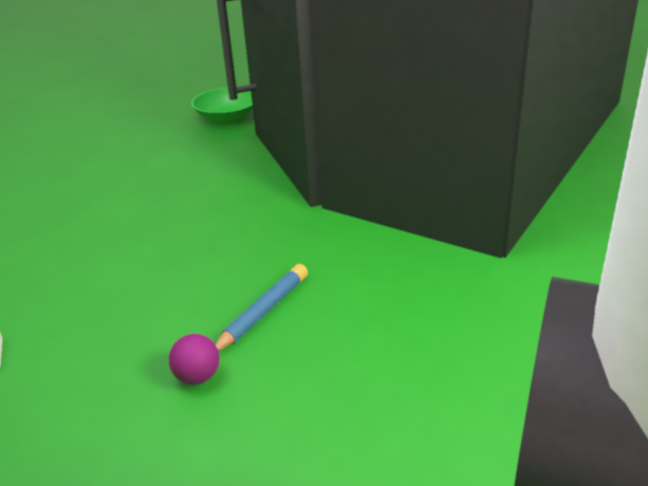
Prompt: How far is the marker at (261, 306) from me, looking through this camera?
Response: From the lens, the marker at (261, 306) is about 61.8 cm away.

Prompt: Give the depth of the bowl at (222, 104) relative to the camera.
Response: In camera coordinates, the bowl at (222, 104) has a depth of 103.7 cm.

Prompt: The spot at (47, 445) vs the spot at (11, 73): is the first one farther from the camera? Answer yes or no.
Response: No

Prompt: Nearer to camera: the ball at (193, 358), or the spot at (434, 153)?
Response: Of the two, the ball at (193, 358) and the spot at (434, 153), the one nearest the camera is the ball at (193, 358).

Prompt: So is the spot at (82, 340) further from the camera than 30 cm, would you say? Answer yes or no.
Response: Yes

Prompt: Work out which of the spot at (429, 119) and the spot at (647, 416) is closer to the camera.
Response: Comparing how far the spot at (429, 119) and the spot at (647, 416) are from the camera, the nearer is the spot at (647, 416).

